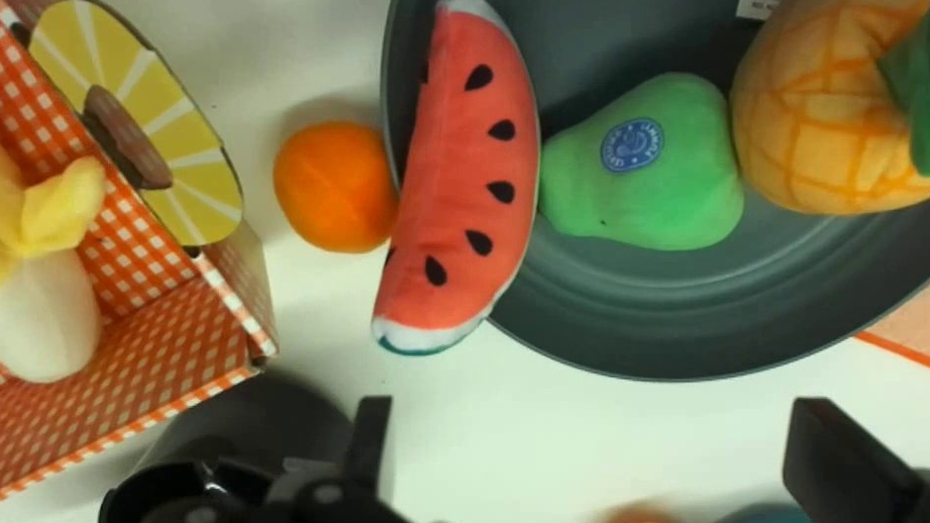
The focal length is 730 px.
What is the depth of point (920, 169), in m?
0.204
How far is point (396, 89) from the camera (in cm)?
28.3
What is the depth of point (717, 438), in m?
0.397
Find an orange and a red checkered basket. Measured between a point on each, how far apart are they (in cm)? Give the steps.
Orange: at (336, 186), depth ≈ 29.3 cm
Red checkered basket: at (54, 428), depth ≈ 31.1 cm
Difference across the image ≈ 15.8 cm
Depth difference = 31.1 - 29.3 = 1.8 cm
Distance = sqrt(difference across the image^2 + depth difference^2) = sqrt(15.8^2 + 1.8^2) = 15.9 cm
